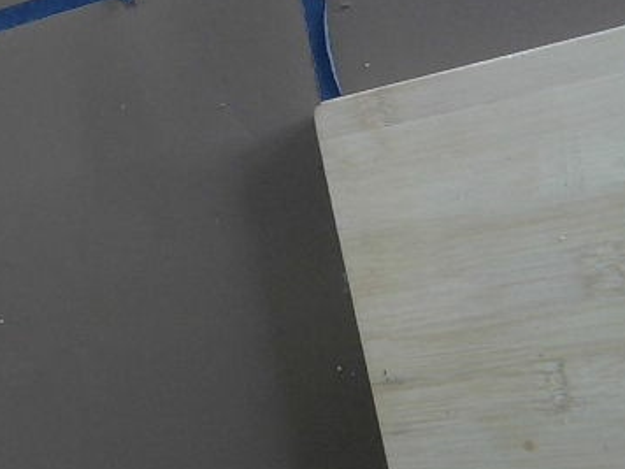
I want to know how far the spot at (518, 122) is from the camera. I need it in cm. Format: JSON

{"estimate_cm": 30.1}

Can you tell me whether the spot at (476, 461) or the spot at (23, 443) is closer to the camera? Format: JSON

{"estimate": "spot at (476, 461)"}

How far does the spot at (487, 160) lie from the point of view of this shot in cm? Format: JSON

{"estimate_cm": 30.3}

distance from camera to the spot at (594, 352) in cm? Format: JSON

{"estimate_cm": 29.9}

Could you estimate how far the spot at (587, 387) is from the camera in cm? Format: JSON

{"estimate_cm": 30.0}

